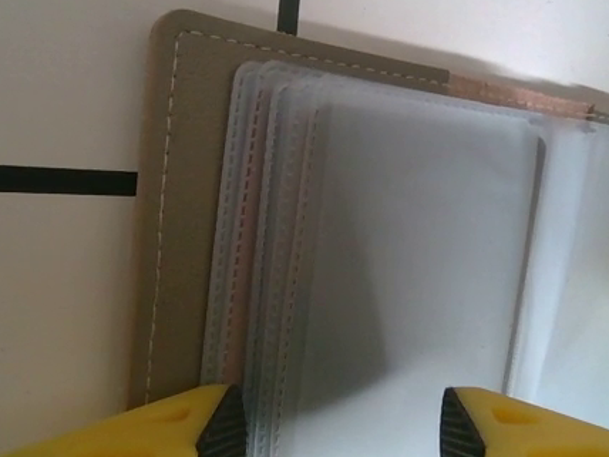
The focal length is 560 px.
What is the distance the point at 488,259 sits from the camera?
0.393ft

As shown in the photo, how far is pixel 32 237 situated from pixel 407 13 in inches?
3.09

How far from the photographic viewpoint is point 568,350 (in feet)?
0.46

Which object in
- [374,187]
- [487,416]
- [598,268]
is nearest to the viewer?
[487,416]

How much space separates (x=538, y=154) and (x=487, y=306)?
0.04 metres

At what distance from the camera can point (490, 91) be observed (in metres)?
0.12

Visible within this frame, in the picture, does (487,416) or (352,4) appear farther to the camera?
(352,4)

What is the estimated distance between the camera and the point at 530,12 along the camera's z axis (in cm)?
12.3

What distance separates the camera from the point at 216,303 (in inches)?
3.73

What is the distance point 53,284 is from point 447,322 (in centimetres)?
7.5

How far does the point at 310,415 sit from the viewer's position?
0.11m

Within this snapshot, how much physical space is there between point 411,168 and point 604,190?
0.06 m

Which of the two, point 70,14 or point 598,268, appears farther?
point 598,268

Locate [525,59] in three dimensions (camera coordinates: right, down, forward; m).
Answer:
(0.051, -0.039, 0.124)

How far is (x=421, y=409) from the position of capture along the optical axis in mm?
119

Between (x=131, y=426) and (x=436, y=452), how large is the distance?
0.244 ft

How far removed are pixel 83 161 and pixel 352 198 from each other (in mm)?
44

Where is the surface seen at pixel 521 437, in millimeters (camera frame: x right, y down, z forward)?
(28, 27, 71)

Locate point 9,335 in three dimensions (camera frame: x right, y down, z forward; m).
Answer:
(-0.045, 0.016, 0.088)

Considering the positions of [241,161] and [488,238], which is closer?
[241,161]

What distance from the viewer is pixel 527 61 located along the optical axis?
125 mm

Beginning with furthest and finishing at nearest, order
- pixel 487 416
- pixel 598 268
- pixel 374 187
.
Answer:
pixel 598 268 → pixel 374 187 → pixel 487 416

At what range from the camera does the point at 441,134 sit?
0.11m
